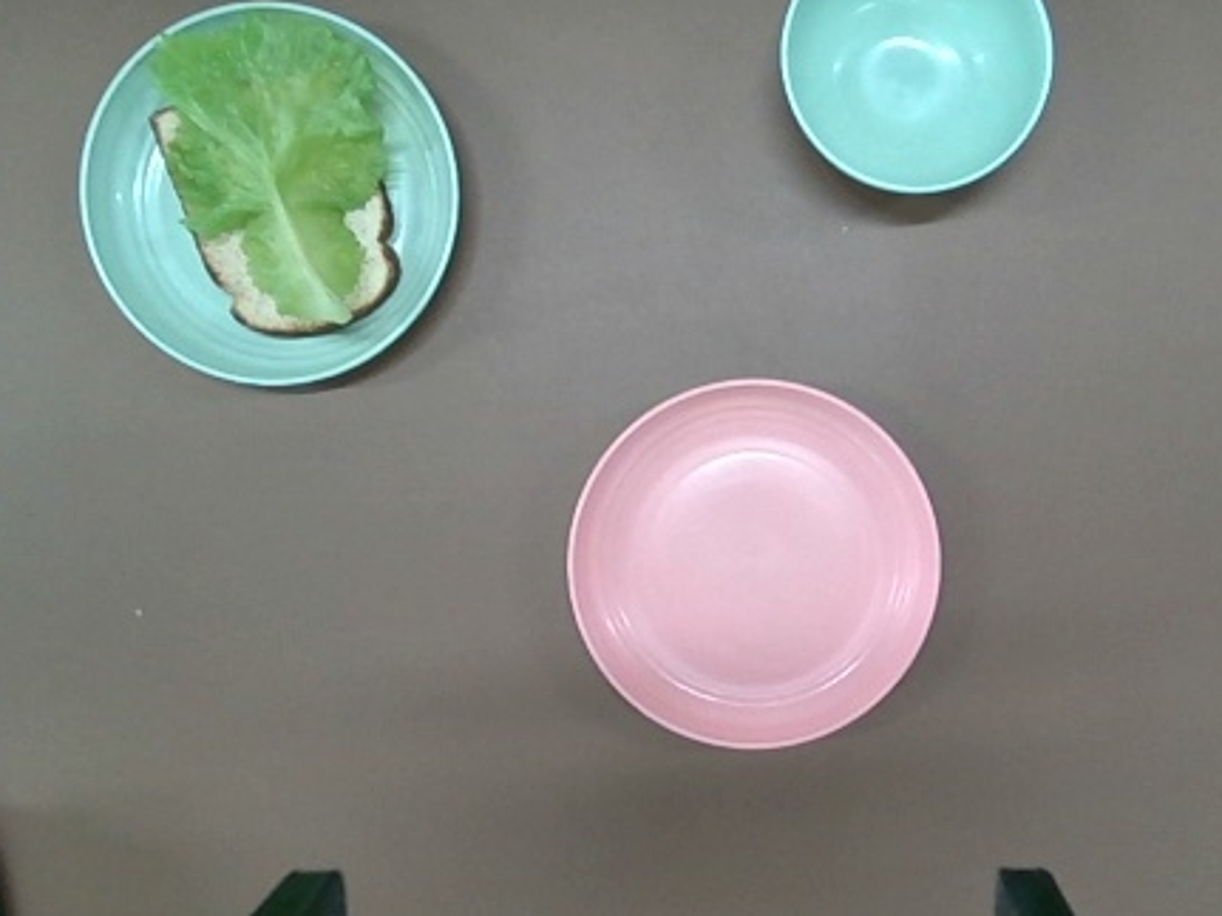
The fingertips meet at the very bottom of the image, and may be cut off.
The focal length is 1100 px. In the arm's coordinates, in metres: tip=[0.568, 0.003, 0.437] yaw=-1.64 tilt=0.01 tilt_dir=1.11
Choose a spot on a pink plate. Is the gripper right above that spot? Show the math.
Pink plate: pixel (755, 554)
Going straight down, the gripper lands at: (732, 527)
Error right in the image ≈ 0.012 m
Error up in the image ≈ -0.015 m
Image right, in the arm's axes = (cos(yaw), sin(yaw)) = (cos(-1.64), sin(-1.64)) = (-0.069, -0.998)
Image up, in the arm's axes = (-sin(yaw), cos(yaw)) = (0.998, -0.069)
Move = error right × image right + error up × image up = 0.012 × (-0.069, -0.998) + (-0.015) × (0.998, -0.069) = (-0.016, -0.011) m
Target = tip + move = (0.568, 0.003) + (-0.016, -0.011) = (0.552, -0.008) m
Distance to move = √((-0.016)² + (-0.011)²) = 0.019 m
Lined up (within 0.02 m)? 0.019 < 0.02, so yes
